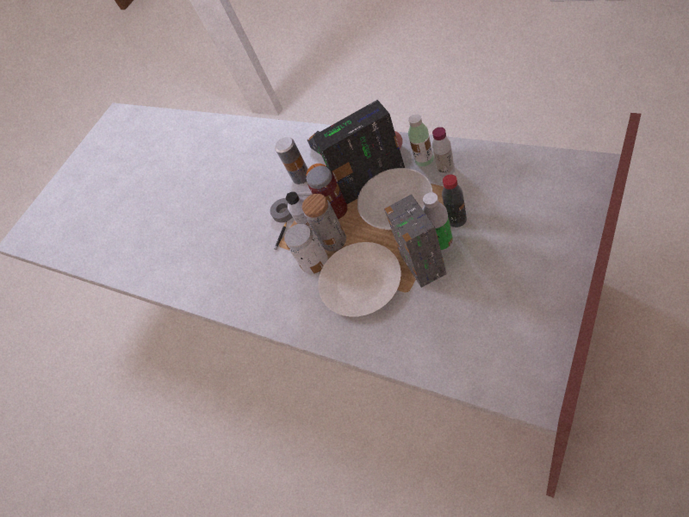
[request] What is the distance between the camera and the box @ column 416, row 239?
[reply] The box @ column 416, row 239 sits about 1.02 metres away.
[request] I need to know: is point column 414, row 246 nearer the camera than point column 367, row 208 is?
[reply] Yes
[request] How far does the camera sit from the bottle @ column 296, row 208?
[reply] Depth: 1.27 metres.
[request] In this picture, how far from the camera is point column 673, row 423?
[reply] Around 1.41 metres.
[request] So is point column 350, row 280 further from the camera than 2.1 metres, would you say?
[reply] No
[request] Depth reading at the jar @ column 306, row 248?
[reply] Close to 1.17 metres.
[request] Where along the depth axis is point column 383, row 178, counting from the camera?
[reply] It's 1.31 metres away.
